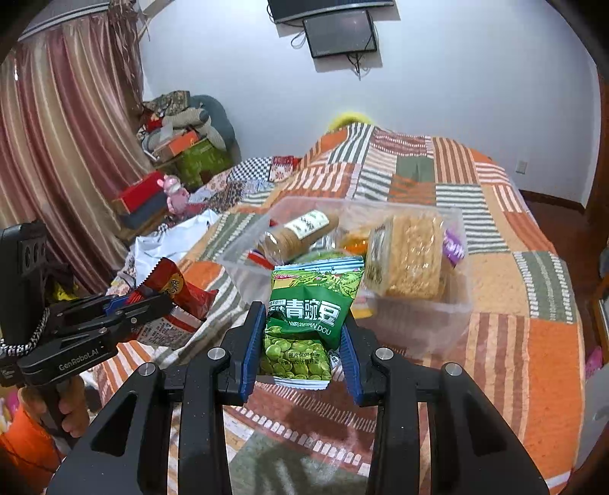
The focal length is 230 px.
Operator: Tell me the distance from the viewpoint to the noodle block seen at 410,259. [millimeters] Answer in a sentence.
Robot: In this image, the depth of the noodle block seen at 410,259 is roughly 135 mm.
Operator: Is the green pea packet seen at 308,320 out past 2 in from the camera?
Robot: yep
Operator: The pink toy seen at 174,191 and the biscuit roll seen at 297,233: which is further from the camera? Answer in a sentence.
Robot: Of the pair the pink toy seen at 174,191 and the biscuit roll seen at 297,233, the one farther out is the pink toy.
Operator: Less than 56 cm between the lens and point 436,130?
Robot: nope
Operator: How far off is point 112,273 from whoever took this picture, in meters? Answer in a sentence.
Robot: Seen from the camera, point 112,273 lies at a depth of 1.353 m.
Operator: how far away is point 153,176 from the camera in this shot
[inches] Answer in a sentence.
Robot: The range from the camera to point 153,176 is 38.2 in.
